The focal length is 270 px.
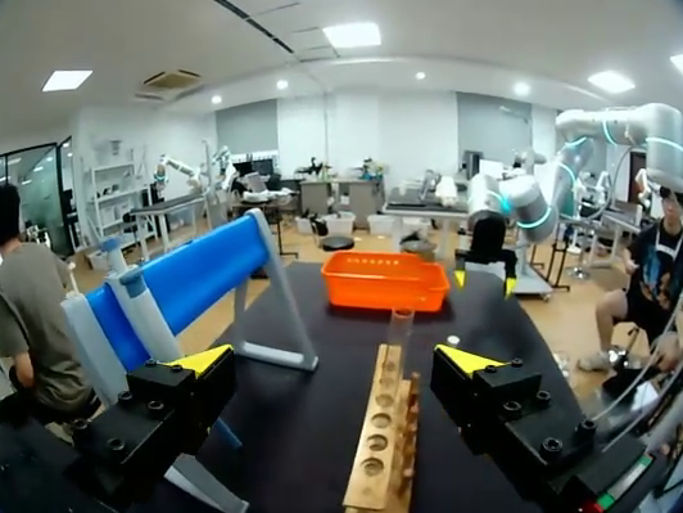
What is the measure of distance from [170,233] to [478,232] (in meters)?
5.419

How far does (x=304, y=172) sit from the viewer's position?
4475 mm

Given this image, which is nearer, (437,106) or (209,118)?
(437,106)

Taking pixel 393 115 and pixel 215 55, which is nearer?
pixel 215 55

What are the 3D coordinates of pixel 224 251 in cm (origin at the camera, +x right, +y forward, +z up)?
(-13.2, 28.8, 0.5)

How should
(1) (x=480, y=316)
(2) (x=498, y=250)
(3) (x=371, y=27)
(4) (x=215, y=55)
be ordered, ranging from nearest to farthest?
(2) (x=498, y=250), (1) (x=480, y=316), (3) (x=371, y=27), (4) (x=215, y=55)

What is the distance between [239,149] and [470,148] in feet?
16.178

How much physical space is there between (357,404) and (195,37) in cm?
330.9

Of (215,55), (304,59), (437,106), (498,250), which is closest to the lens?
(498,250)

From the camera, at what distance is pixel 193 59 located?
7.855 feet

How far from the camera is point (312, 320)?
587 mm

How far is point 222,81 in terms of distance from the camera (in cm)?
343.7

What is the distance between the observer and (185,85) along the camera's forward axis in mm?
3222

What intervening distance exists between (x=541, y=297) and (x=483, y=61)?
10.448 feet

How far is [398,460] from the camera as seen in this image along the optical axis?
0.233 metres

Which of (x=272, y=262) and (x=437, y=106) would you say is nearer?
(x=272, y=262)

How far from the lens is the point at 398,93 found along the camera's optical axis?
447.3cm

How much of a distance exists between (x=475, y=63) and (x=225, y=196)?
12.456ft

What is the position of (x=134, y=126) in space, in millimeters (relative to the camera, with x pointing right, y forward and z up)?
(-3645, 3368, 2280)

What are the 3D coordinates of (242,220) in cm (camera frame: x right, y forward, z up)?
(-12.9, 33.7, 4.6)

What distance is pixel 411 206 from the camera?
186.5cm

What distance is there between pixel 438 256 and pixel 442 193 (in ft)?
3.150

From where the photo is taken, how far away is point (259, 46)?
8.222ft
